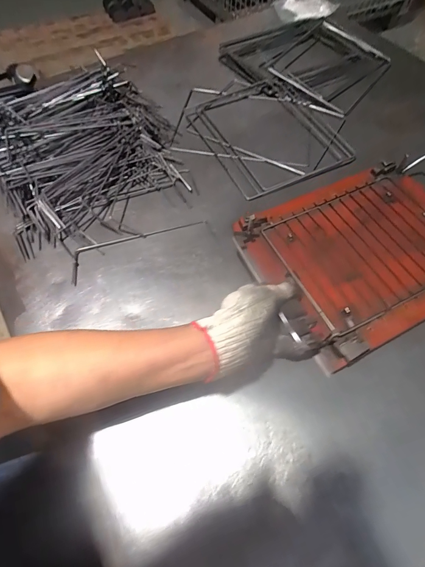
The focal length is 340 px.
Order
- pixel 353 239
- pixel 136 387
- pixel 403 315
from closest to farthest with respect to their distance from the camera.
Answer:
pixel 136 387
pixel 403 315
pixel 353 239

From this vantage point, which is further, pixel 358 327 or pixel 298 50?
pixel 298 50

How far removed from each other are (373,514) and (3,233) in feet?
1.93

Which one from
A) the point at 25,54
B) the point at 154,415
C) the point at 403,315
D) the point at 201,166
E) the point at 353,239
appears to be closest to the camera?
the point at 154,415

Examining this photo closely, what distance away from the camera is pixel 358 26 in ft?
6.51

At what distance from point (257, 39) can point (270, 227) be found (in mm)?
526

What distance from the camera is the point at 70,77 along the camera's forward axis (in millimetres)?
631

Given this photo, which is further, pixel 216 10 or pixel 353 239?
pixel 216 10

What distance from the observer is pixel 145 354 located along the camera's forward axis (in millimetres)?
310

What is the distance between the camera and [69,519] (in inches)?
15.98

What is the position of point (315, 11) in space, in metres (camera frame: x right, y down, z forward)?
(0.247, -0.655, 0.825)

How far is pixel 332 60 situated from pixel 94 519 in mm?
896

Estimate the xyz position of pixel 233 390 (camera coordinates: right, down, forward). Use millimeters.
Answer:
(24, 123, 395)

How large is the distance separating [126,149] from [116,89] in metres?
0.14

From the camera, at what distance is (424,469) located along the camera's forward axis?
0.35 meters

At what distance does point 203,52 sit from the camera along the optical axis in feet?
2.51

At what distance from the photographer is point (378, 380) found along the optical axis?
1.307 feet

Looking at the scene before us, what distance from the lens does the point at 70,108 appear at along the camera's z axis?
1.907ft

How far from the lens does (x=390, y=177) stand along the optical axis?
0.55 m

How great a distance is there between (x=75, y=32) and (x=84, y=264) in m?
2.03

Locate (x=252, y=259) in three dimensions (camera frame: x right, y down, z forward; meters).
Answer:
(0.055, -0.033, 0.476)

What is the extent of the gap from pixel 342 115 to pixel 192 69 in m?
0.34

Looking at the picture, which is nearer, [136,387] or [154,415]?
[136,387]
